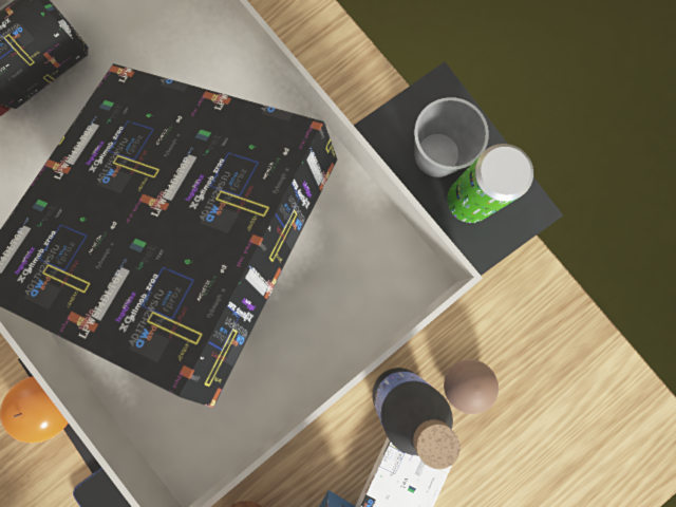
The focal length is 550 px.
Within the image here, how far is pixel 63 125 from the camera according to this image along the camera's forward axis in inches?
24.82

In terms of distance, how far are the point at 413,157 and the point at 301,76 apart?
6.21 inches

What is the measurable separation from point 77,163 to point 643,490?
67.3 centimetres

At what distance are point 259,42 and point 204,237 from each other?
297 millimetres

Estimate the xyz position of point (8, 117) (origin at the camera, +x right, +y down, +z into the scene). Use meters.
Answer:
(-0.380, -0.157, 0.631)

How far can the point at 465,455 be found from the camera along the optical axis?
1.965 ft

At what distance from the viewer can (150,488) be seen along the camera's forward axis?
559 millimetres

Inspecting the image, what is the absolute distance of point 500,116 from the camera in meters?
1.550

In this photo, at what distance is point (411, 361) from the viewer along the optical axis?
609 millimetres

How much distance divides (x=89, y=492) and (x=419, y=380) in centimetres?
37.7

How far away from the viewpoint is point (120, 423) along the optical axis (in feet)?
1.957

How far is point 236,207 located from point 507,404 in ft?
1.226

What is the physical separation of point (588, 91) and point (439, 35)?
0.454 meters

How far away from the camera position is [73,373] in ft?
1.932

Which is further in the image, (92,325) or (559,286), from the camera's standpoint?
(559,286)

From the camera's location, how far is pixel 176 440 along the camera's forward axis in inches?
23.42

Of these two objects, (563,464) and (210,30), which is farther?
(210,30)

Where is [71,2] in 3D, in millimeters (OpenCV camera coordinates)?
(-315, -296, 646)

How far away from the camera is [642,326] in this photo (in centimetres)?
149.1

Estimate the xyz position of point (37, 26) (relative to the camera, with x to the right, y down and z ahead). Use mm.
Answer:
(-309, -233, 561)
